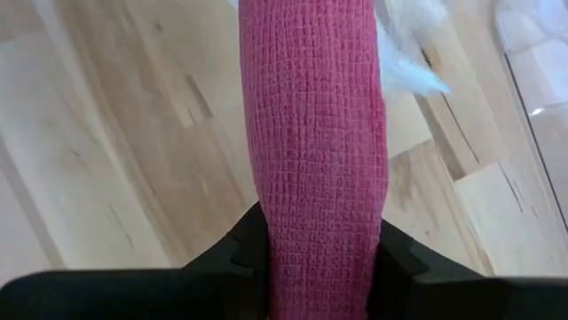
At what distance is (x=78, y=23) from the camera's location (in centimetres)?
15.8

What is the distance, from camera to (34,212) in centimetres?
15.3

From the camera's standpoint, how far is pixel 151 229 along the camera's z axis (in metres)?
0.159

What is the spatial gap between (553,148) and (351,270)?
0.652ft

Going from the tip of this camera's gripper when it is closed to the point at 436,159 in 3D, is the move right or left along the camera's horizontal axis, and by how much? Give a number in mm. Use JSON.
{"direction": "right", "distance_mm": 83}

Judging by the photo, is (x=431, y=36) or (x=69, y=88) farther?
(x=431, y=36)

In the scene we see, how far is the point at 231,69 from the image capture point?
0.546 ft

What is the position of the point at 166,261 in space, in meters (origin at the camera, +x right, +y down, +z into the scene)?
(-0.066, 0.056, 0.159)

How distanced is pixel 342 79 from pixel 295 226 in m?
0.038

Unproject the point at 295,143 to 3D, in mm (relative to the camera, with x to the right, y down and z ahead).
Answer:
(2, -4, 70)

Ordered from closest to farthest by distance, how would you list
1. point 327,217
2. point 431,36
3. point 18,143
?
point 327,217 → point 18,143 → point 431,36

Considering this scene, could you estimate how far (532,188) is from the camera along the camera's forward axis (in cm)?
18.3

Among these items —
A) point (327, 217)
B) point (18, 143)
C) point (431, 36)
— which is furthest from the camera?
point (431, 36)

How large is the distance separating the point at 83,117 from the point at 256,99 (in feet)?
0.431

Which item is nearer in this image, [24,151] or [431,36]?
[24,151]

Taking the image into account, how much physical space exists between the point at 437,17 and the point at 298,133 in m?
0.168

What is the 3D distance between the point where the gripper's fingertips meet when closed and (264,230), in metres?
0.037

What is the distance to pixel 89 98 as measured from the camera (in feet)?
0.517

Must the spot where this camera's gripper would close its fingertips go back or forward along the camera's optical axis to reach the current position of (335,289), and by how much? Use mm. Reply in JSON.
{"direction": "back", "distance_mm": 39}

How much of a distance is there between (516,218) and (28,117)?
0.964 feet

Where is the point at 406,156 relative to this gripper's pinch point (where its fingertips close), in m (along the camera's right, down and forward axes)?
(0.064, -0.022, 0.067)

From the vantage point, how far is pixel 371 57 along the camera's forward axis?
0.242 ft

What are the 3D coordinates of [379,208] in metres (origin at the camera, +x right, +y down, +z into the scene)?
(0.023, 0.012, 0.072)

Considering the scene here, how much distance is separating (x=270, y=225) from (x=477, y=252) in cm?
16.5

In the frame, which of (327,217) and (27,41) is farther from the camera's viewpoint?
(27,41)

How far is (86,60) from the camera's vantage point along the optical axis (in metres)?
0.158

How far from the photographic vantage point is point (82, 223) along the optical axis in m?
0.155
